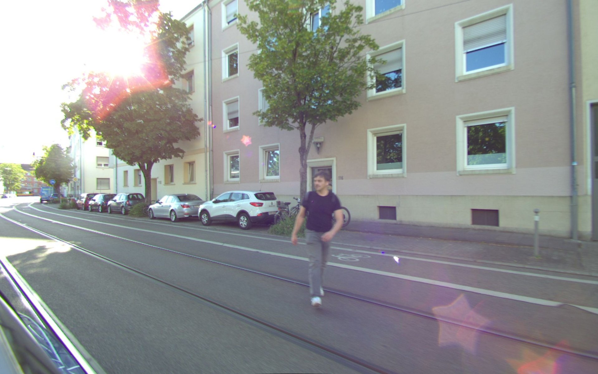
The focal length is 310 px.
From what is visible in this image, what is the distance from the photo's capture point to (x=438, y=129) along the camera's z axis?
36.2 ft

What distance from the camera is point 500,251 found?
7716mm

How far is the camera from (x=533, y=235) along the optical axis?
9.19 m

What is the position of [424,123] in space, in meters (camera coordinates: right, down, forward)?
(4.76, -2.23, 11.37)

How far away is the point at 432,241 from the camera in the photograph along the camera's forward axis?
9.32 metres

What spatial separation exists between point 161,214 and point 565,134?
689 inches

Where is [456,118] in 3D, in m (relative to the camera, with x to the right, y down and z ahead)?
(5.54, -2.23, 10.62)

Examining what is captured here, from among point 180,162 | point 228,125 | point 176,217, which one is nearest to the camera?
point 176,217

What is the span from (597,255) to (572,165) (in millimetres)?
2839

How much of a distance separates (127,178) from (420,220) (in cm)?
2902

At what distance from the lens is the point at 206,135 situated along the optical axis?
20.6 m

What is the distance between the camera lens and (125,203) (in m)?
21.7

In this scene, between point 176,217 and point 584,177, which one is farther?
point 176,217

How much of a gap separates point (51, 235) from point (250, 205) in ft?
24.6

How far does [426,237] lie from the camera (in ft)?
31.5

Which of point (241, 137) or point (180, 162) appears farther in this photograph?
point (180, 162)

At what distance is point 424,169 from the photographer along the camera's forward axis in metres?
11.3

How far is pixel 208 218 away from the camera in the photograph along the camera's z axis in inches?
557

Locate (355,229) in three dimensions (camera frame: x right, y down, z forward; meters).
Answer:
(2.33, 1.61, 11.80)

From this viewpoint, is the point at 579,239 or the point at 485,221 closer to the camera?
the point at 579,239

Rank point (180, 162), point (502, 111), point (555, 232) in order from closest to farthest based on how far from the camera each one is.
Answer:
point (555, 232), point (502, 111), point (180, 162)

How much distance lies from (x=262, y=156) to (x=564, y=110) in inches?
503

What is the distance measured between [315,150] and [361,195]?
10.6 feet
